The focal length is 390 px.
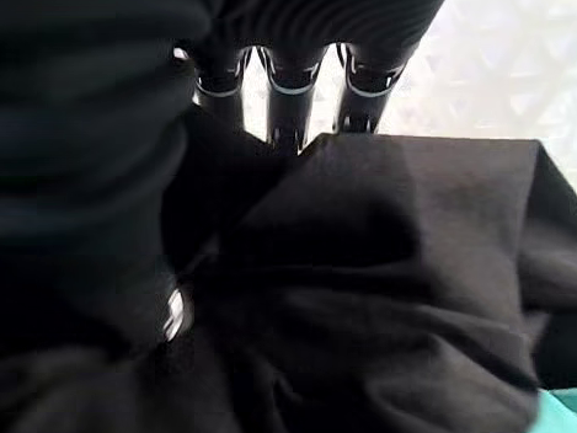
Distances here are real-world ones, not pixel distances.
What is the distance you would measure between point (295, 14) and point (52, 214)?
2.11 inches

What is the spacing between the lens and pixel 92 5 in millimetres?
47

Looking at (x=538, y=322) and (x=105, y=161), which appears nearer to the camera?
(x=105, y=161)

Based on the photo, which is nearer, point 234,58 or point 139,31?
point 139,31

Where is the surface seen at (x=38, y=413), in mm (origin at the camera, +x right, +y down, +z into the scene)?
(-45, 35, 64)

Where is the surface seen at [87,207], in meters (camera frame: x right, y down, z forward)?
(-0.032, -0.002, 0.059)

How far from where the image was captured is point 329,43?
0.089 m

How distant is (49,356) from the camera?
0.072 metres

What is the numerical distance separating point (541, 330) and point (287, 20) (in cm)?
10.8

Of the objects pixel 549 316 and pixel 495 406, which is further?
pixel 549 316

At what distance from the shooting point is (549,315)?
11.4 centimetres

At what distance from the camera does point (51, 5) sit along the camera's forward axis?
0.143 feet

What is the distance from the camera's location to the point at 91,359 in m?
0.075

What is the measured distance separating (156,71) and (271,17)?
2.5cm

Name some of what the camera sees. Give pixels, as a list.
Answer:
- bunched black garment [396,310]

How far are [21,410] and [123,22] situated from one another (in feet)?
0.215

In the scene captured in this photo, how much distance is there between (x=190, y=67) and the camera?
71 mm

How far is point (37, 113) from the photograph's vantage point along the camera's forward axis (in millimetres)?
42
